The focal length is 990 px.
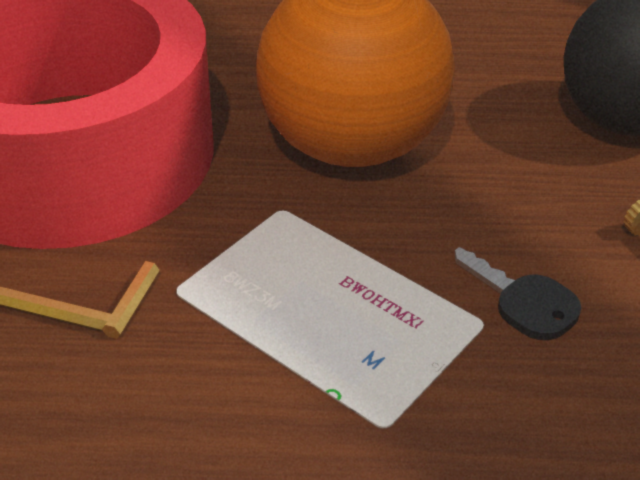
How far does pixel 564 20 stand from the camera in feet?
1.491

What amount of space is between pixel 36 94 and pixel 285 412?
18.6 cm

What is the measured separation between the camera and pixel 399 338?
1.014 feet

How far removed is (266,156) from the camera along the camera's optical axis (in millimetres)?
377

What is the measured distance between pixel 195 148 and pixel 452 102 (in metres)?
0.114

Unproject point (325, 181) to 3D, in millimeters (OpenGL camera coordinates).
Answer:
(2, 22, -366)

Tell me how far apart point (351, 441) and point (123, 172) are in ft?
0.384

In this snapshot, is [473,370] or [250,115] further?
[250,115]

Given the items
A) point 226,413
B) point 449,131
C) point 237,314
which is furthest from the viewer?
point 449,131

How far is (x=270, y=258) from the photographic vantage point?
0.335m

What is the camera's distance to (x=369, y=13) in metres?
0.330

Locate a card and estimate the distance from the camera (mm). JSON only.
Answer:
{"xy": [332, 316], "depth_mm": 315}

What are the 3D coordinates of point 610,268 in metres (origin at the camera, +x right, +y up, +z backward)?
(0.098, -0.010, -0.335)

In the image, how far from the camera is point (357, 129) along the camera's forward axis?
1.102 feet

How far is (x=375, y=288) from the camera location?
325 millimetres

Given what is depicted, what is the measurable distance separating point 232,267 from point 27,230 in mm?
70

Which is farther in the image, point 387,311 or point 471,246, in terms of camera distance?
point 471,246

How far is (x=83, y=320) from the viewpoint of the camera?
30.8cm
